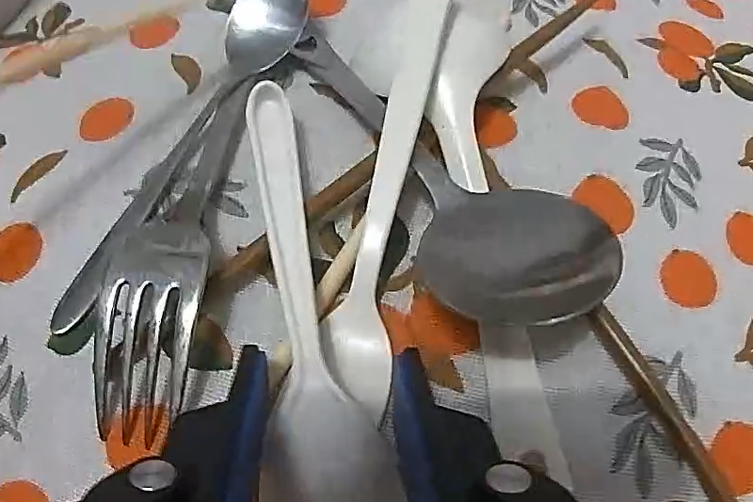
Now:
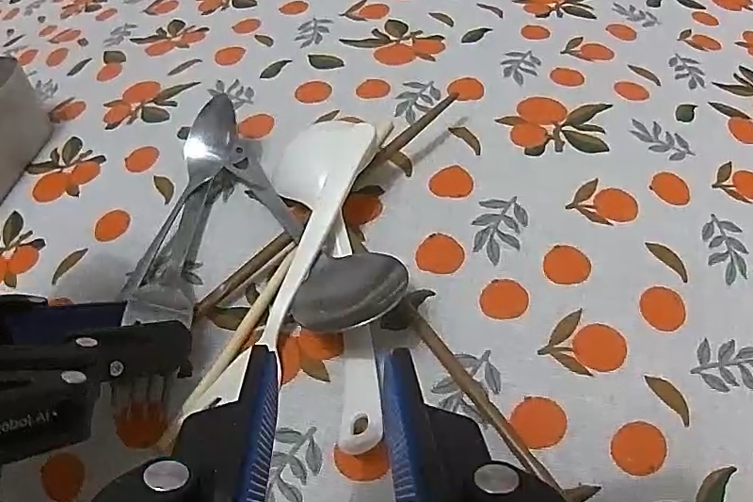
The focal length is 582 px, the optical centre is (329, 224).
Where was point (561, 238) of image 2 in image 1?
[740, 203]
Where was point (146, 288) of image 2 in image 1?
[155, 221]
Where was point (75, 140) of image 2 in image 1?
[62, 7]
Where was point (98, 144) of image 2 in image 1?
[93, 12]
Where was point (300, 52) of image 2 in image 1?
out of view
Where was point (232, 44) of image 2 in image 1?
out of view
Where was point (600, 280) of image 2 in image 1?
out of view
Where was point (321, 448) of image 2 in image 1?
out of view
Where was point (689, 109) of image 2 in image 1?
out of view
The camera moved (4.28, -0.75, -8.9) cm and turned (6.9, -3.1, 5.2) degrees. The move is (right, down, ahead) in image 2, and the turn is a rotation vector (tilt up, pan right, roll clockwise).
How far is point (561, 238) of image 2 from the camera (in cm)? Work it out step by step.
In image 1: (740, 203)
Lens distortion: too large to triangulate
Depth: about 23.8 cm
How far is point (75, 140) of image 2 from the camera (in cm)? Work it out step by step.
In image 1: (62, 7)
Lens distortion: too large to triangulate
Depth: about 34.2 cm
